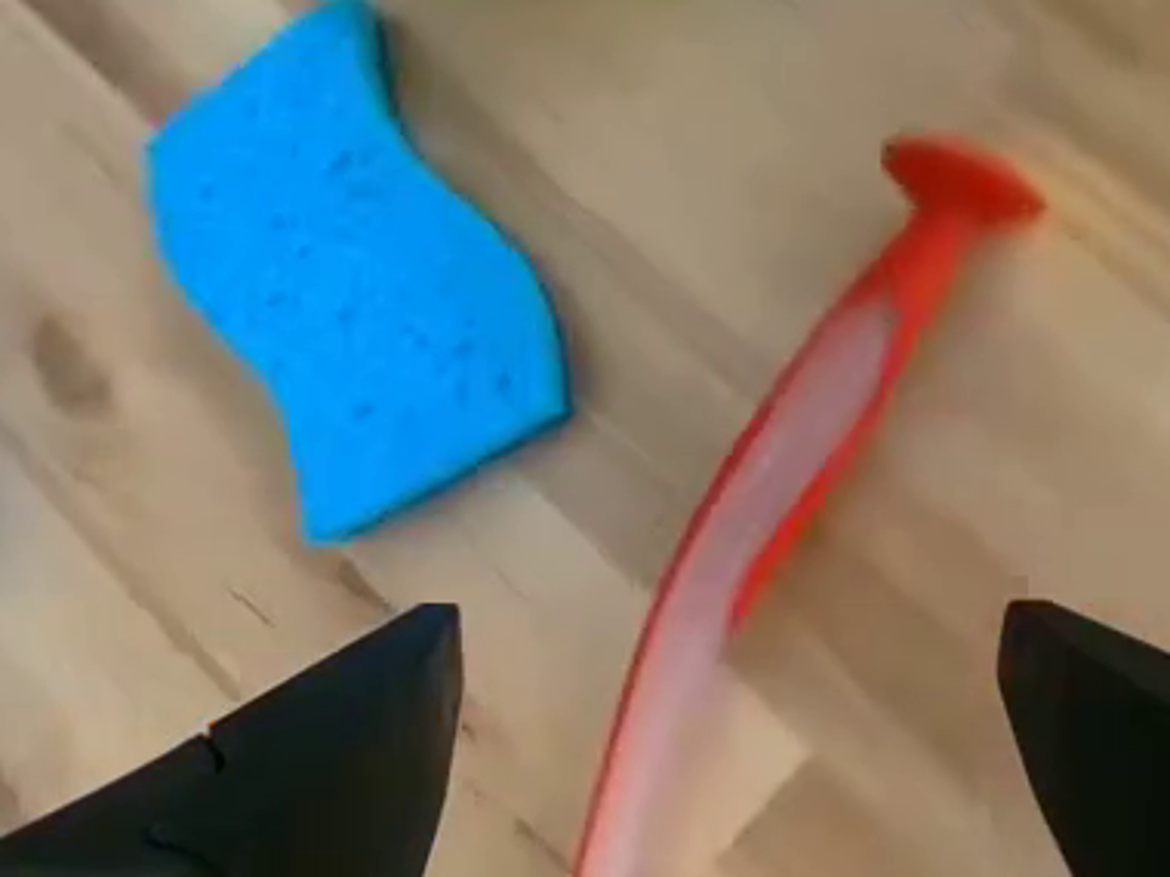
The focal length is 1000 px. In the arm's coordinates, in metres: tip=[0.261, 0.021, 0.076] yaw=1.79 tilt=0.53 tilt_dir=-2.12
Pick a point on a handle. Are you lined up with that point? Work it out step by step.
Handle: at (783, 500)
Going straight down, the gripper lands at: (893, 564)
Offset right in the picture ≈ -0.015 m
Offset up in the picture ≈ 0.012 m
Picture right, in the arm's axes = (cos(yaw), sin(yaw)) = (cos(1.79), sin(1.79)) = (-0.217, 0.976)
Picture up, in the arm's axes = (-sin(yaw), cos(yaw)) = (-0.976, -0.217)
Move = offset right × picture right + offset up × picture up = -0.015 × (-0.217, 0.976) + 0.012 × (-0.976, -0.217) = (-0.008, -0.017) m
Target = tip + move = (0.261, 0.021) + (-0.008, -0.017) = (0.253, 0.004) m
Distance to move = √((-0.008)² + (-0.017)²) = 0.019 m
Lined up (within 0.02 m)? 0.019 < 0.02, so yes
